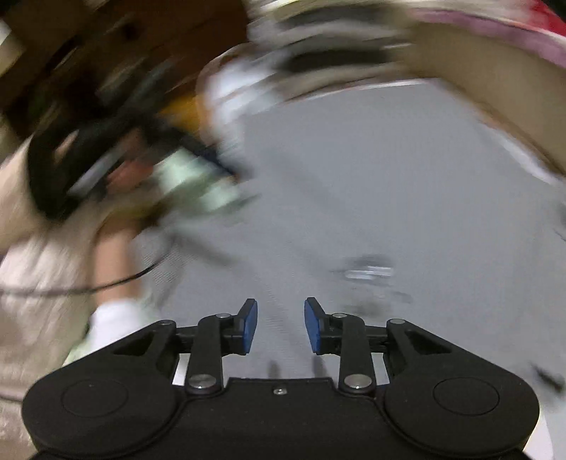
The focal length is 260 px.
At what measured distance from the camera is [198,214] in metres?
0.381

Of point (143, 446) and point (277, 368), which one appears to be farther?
point (277, 368)

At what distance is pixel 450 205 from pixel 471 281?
0.108 metres

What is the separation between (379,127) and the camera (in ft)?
1.366

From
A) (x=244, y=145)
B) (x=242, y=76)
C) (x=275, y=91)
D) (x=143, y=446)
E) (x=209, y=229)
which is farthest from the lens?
(x=242, y=76)

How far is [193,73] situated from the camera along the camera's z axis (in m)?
0.766

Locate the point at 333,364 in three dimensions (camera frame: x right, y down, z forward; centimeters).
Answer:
(4.7, 10.6, 21.5)

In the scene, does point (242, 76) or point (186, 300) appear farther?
point (242, 76)

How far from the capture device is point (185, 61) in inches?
28.39

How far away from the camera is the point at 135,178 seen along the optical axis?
0.806ft

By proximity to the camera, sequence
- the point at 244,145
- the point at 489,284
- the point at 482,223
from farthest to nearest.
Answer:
the point at 244,145 > the point at 482,223 > the point at 489,284

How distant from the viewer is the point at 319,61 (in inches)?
19.50

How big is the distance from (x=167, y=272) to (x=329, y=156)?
0.293m

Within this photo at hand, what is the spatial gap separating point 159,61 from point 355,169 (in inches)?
32.47

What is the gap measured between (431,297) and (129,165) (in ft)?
1.084

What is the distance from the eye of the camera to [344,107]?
19.07 inches

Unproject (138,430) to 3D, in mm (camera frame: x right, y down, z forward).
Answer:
(-28, 36, 37)

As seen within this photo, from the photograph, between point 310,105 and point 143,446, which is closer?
point 143,446

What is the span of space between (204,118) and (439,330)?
0.685 meters

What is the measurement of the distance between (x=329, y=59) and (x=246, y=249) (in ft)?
1.627

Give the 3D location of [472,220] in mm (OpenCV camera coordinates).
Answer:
(236, -30, 260)

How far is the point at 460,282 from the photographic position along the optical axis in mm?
224

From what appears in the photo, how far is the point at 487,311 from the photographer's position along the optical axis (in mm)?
197
